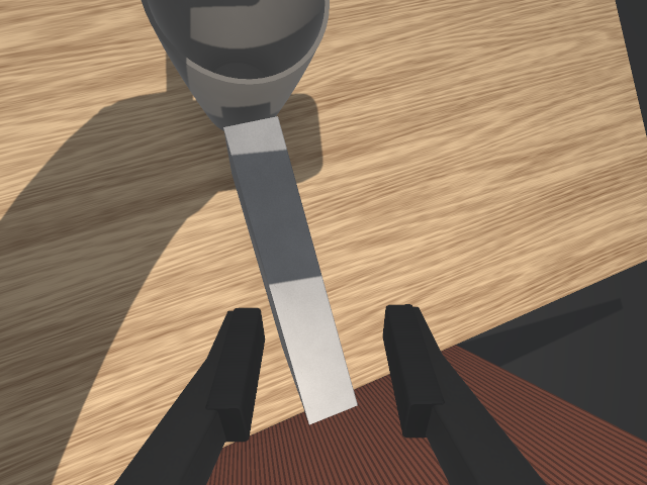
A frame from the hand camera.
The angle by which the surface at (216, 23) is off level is 84°.
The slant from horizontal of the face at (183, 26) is 85°.
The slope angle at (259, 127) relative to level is 0°.
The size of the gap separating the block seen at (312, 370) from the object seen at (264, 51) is 1.7 centimetres.
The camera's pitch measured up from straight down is 13°.
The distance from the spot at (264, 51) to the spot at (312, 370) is 26.4 centimetres.
